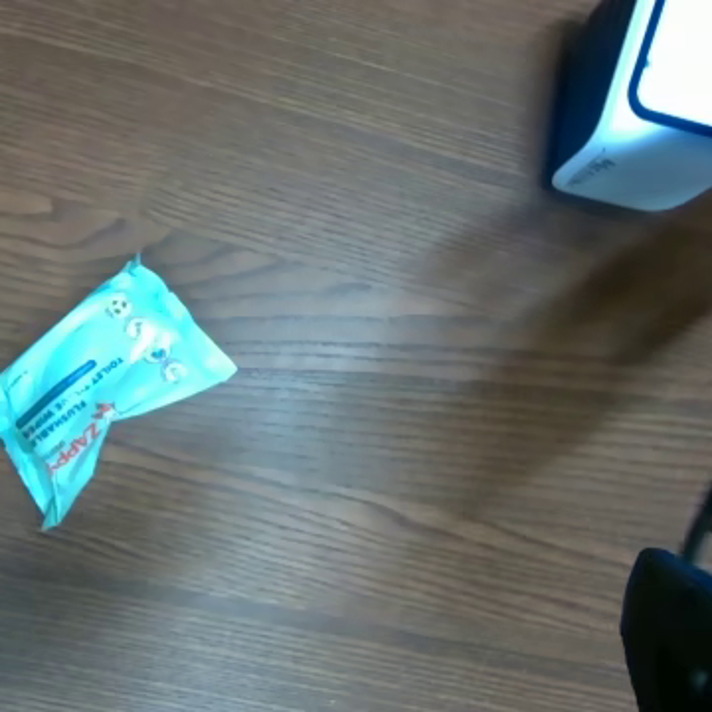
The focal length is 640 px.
**Question:** How far should the end effector advance along its axis to be level with the white scanner seen at (661, 97)?
**Answer:** 302 mm.

**Question:** Side offset from my fingertips to the white scanner seen at (661, 97)?
**Answer:** 210 mm to the right.

**Question:** Robot self-check: advance 500 mm in gripper direction; still short of the teal packet seen at (101, 388)? Return a boolean.
**Answer:** False

**Question:** For the white scanner seen at (661, 97), give the up-or-down offset from the gripper's boresight in the wrist image.
**Answer:** 47 mm up.

